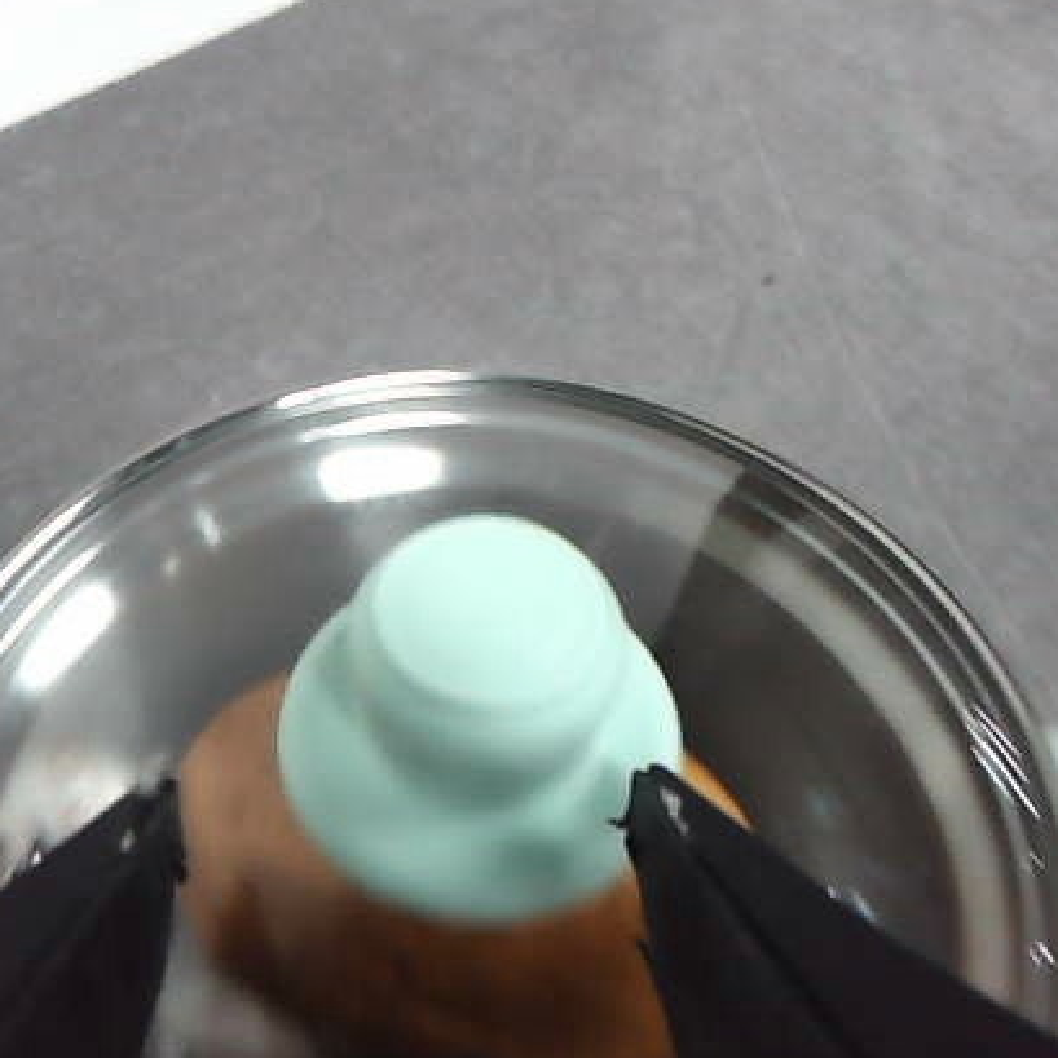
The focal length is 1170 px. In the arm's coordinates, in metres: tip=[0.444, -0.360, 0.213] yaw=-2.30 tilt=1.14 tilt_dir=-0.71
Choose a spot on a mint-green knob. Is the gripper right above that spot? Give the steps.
Mint-green knob: at (466, 710)
Going straight down, the gripper lands at: (423, 875)
Error right in the image ~ 0.005 m
Error up in the image ~ 0.007 m
Image right, in the arm's axes = (cos(yaw), sin(yaw)) = (cos(-2.30), sin(-2.30)) = (-0.666, -0.746)
Image up, in the arm's axes = (-sin(yaw), cos(yaw)) = (0.746, -0.666)
Move = error right * image right + error up * image up = 0.005 * (-0.666, -0.746) + 0.007 * (0.746, -0.666) = (0.002, -0.008) m
New position = tip + move = (0.444, -0.360) + (0.002, -0.008) = (0.446, -0.368) m
Length of the move = sqrt(0.002**2 + (-0.008)**2) = 0.008 m
Lined up (within 0.02 m)? 0.008 < 0.02, so yes
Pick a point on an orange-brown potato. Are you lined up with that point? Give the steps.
Orange-brown potato: at (428, 976)
Going straight down, the gripper lands at: (423, 875)
Error right in the image ~ 0.000 m
Error up in the image ~ -0.003 m
Image right, in the arm's axes = (cos(yaw), sin(yaw)) = (cos(-2.30), sin(-2.30)) = (-0.666, -0.746)
Image up, in the arm's axes = (-sin(yaw), cos(yaw)) = (0.746, -0.666)
Move = error right * image right + error up * image up = 0.000 * (-0.666, -0.746) + (-0.003) * (0.746, -0.666) = (-0.002, 0.002) m
New position = tip + move = (0.444, -0.360) + (-0.002, 0.002) = (0.442, -0.358) m
Length of the move = sqrt((-0.002)**2 + 0.002**2) = 0.003 m
Lined up (within 0.02 m)? 0.003 < 0.02, so yes
